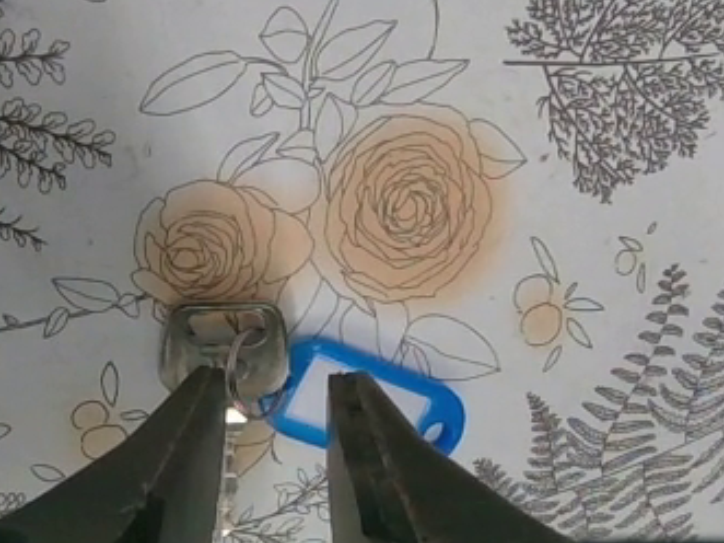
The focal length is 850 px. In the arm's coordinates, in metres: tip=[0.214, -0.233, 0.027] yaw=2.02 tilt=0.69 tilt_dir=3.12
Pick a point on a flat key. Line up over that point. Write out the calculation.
Flat key: pixel (206, 342)
Going straight down, the gripper lands at: (240, 358)
Error right in the image ≈ -0.006 m
Error up in the image ≈ 0.003 m
Image right, in the arm's axes = (cos(yaw), sin(yaw)) = (cos(2.02), sin(2.02)) = (-0.434, 0.901)
Image up, in the arm's axes = (-sin(yaw), cos(yaw)) = (-0.901, -0.434)
Move = error right × image right + error up × image up = -0.006 × (-0.434, 0.901) + 0.003 × (-0.901, -0.434) = (0.000, -0.007) m
Goal = tip + move = (0.214, -0.233) + (0.000, -0.007) = (0.214, -0.240) m
Distance to move = √(0.000² + (-0.007)²) = 0.007 m
Lined up already (within 0.02 m)? 0.007 < 0.02, so yes
